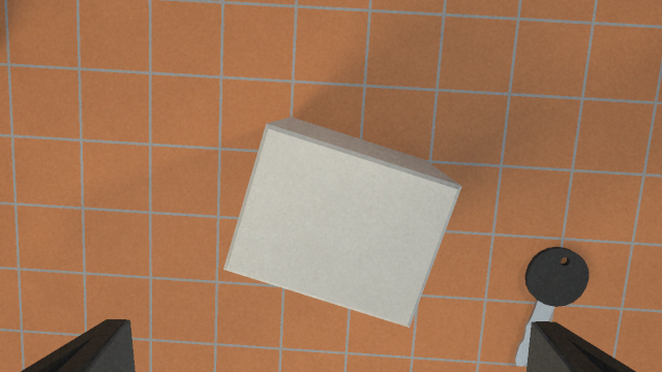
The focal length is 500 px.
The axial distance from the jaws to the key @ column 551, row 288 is 13 centimeters.
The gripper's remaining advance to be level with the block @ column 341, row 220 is 6 centimeters.
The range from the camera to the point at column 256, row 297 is 23 centimeters.
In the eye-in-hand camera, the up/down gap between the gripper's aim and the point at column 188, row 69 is 5 centimeters up.
